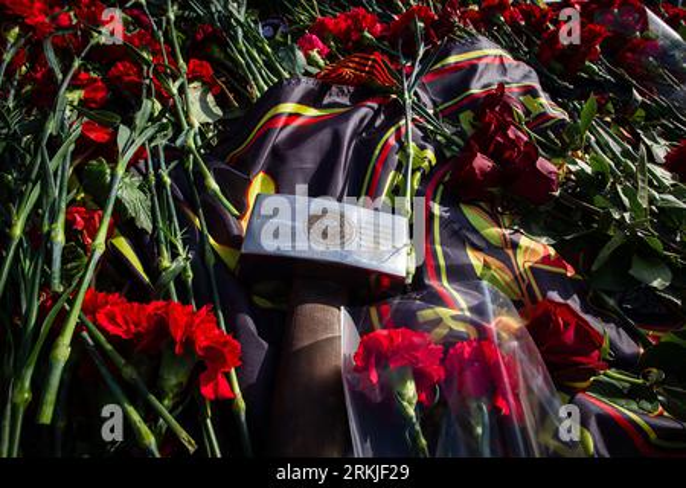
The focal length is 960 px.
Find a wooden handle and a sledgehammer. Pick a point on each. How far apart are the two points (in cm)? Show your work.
Wooden handle: pixel (311, 375), depth ~ 86.0 cm
Sledgehammer: pixel (317, 302), depth ~ 94.3 cm
Offset across the image ~ 6.1 cm
Depth offset = 94.3 - 86.0 = 8.3 cm
Straight-line distance = sqrt(offset across the image**2 + depth offset**2) = sqrt(6.1**2 + 8.3**2) = 10.3 cm
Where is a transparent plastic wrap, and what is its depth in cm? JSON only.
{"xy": [448, 380], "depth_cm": 80.3}
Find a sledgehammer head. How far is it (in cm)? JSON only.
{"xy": [323, 241], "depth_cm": 93.9}
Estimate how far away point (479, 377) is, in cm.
79.1
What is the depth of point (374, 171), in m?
1.153
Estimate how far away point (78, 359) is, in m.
0.843
